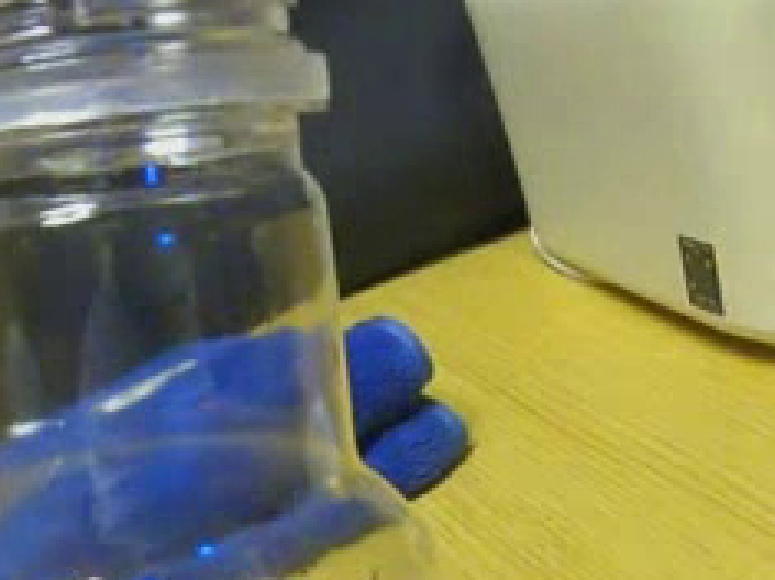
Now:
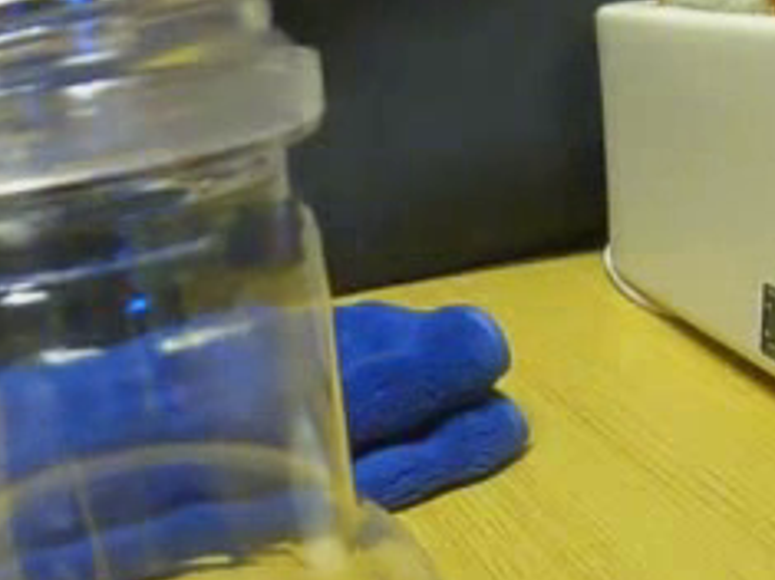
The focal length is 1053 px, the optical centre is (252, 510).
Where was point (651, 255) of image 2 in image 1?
[568, 225]
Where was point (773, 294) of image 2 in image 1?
[688, 245]
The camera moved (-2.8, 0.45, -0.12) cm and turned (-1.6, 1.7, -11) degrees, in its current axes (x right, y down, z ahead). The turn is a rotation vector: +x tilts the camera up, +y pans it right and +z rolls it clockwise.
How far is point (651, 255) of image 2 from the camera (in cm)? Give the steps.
Match in image 1: (568, 225)
Lens distortion: too large to triangulate
Depth by eye ~ 43.0 cm
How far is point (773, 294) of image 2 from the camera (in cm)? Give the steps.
Match in image 1: (688, 245)
Lens distortion: too large to triangulate
Depth by eye ~ 33.9 cm
